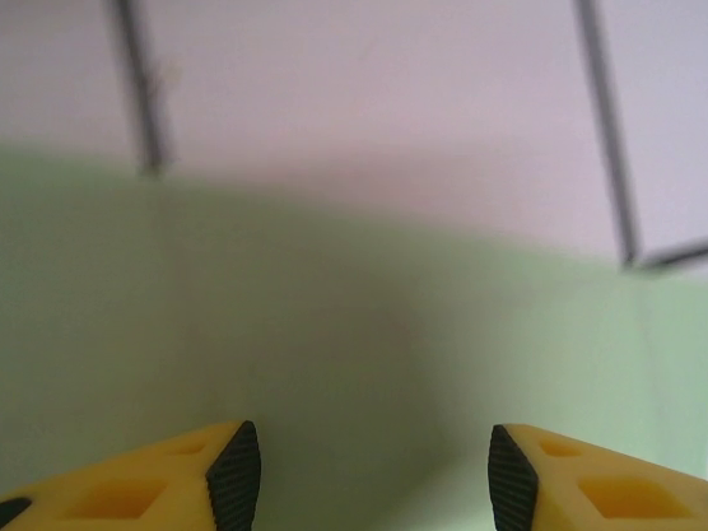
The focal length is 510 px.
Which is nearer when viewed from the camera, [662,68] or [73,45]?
[73,45]

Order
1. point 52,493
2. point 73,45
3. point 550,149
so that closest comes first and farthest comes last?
point 52,493
point 73,45
point 550,149

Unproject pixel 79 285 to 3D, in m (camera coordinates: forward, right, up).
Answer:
(0.091, -0.049, -0.004)

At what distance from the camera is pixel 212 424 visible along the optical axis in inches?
3.45

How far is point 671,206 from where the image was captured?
0.120 m

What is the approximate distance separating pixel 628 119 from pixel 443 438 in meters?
0.086

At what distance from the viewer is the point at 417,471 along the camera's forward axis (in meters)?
0.105

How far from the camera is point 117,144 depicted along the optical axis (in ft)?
0.303

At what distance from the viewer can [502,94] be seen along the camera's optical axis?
0.110 metres

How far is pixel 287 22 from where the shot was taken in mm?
99

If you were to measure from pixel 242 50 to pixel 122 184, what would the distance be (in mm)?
34

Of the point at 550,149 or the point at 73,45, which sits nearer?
the point at 73,45

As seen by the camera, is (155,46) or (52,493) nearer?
(52,493)

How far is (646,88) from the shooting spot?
0.119 m

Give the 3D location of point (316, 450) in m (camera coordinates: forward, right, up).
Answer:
(0.100, -0.007, -0.037)

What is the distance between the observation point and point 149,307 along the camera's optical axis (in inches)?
3.68

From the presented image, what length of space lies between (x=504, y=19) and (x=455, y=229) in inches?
1.92

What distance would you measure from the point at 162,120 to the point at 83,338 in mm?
42

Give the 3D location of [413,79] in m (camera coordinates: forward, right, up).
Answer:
(0.105, 0.013, 0.039)

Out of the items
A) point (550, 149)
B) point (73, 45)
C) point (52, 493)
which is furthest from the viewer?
point (550, 149)

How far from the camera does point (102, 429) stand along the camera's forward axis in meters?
0.092

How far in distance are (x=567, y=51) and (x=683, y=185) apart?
0.044 metres

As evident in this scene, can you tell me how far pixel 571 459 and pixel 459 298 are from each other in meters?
0.041
